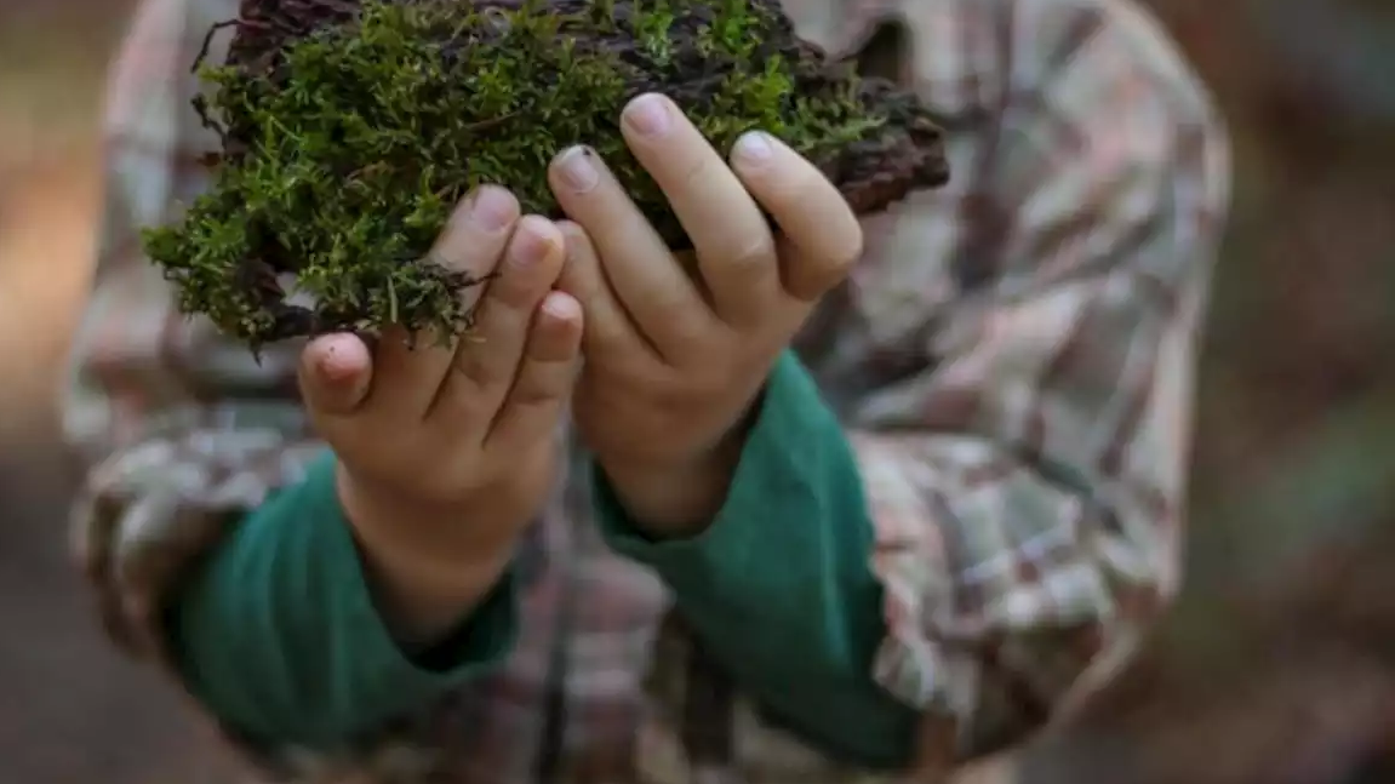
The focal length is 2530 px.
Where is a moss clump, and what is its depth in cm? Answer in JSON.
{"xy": [480, 109], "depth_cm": 67.8}
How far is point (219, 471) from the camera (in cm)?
83.2
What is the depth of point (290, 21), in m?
0.69
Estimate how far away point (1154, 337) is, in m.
0.86
